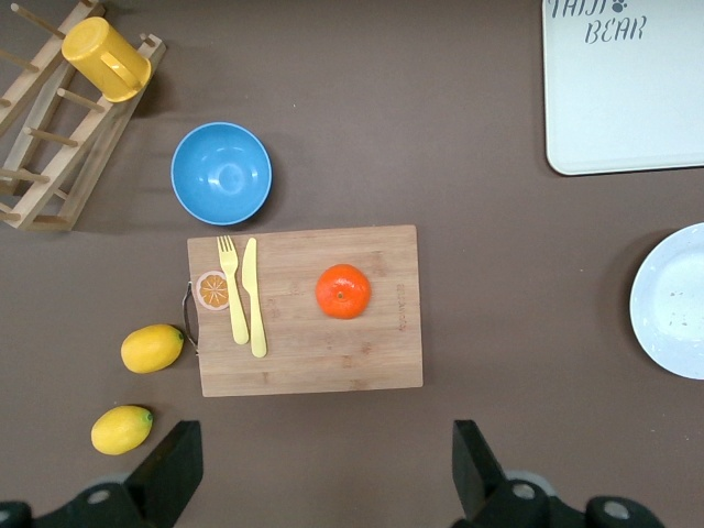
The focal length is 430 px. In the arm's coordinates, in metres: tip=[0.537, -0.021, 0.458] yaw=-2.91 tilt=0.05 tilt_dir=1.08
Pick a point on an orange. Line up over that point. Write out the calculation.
Orange: at (343, 288)
Where the gripper would land: (358, 276)
Offset right in the picture ≈ -0.020 m
Offset up in the picture ≈ -0.014 m
Picture right, in the arm's axes = (cos(yaw), sin(yaw)) = (cos(-2.91), sin(-2.91)) = (-0.973, -0.230)
Picture up, in the arm's axes = (-sin(yaw), cos(yaw)) = (0.230, -0.973)
Move = offset right · picture right + offset up · picture up = -0.020 · (-0.973, -0.230) + (-0.014) · (0.230, -0.973) = (0.016, 0.018) m
Target = tip + move = (0.537, -0.021) + (0.016, 0.018) = (0.553, -0.003) m
Length of the move = √(0.016² + 0.018²) = 0.024 m
Lined up to begin with (within 0.02 m)? 0.024 ≥ 0.02, so no
